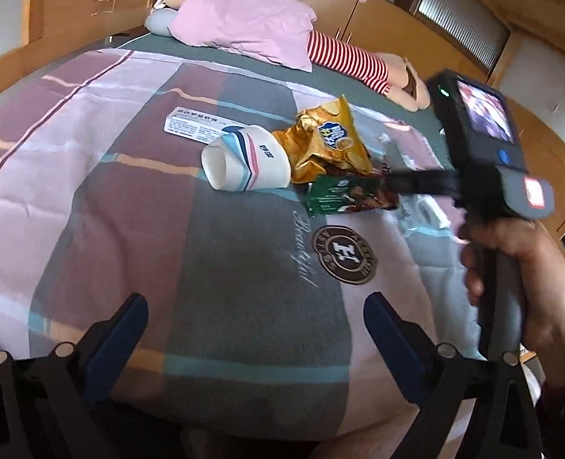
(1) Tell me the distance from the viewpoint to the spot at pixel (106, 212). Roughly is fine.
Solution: 21 centimeters.
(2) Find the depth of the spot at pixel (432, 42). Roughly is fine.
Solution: 110 centimeters.
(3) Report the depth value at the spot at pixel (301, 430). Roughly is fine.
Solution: 17 centimeters.
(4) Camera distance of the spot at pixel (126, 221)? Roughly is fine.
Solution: 22 centimeters.
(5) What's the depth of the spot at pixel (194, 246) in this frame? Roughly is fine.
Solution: 23 centimeters.
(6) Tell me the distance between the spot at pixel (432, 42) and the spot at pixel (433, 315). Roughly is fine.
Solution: 163 centimeters.
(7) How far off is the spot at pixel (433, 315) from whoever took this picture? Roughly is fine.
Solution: 28 centimeters.
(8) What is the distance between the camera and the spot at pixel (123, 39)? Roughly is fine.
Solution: 56 centimeters.
